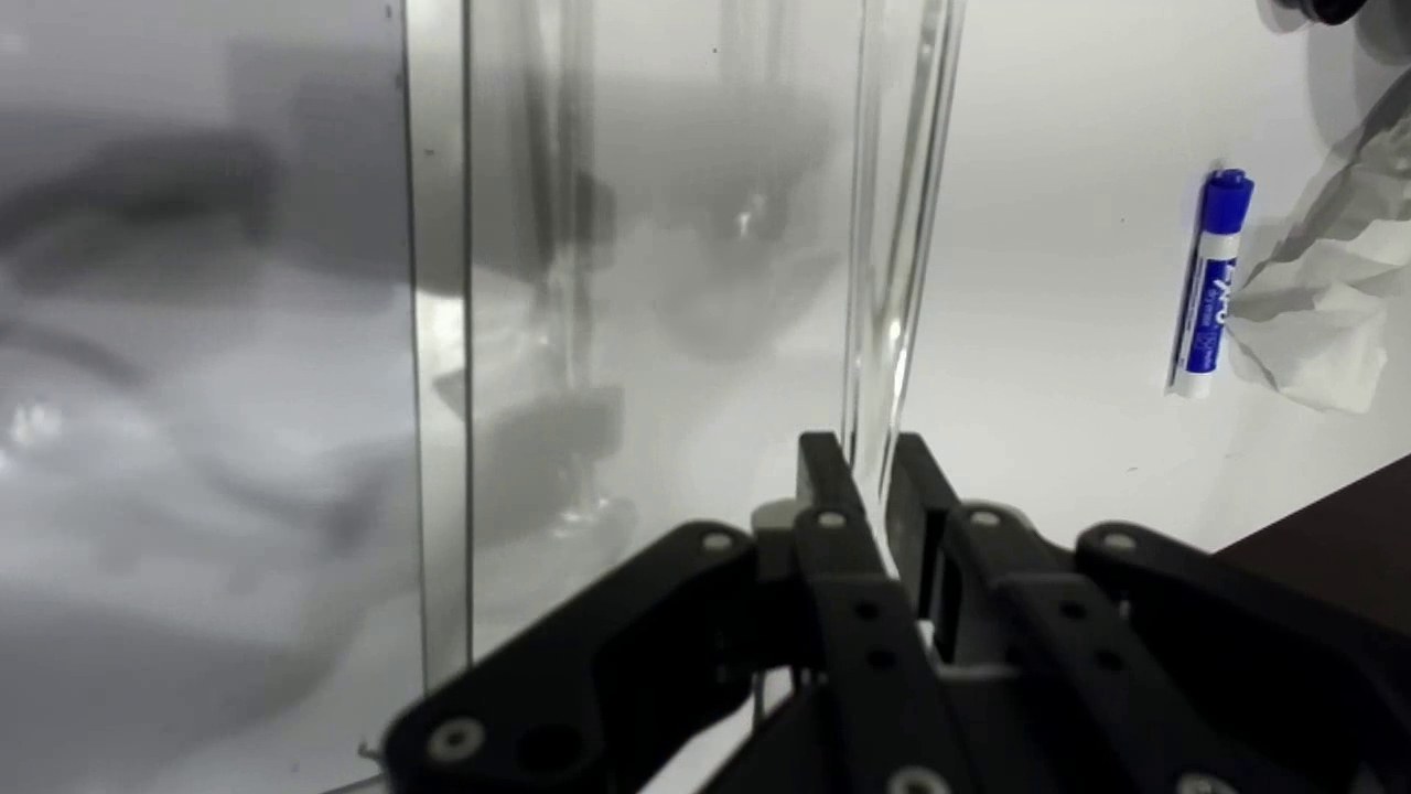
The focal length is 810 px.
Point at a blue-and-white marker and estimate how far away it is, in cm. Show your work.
Position in the image: (1208, 287)
Edge pixels: (1185, 395), (1231, 168)
Size in the image = sqrt((1231 - 1185)^2 + (395 - 168)^2) = 232 px
Physical size: about 11.8 cm
Depth = focal length * physical size / size in the image = 810 * 11.8 / 232 = 41.2 cm
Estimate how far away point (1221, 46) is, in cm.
34.7
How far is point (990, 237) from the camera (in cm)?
30.8
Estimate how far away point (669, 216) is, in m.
0.225
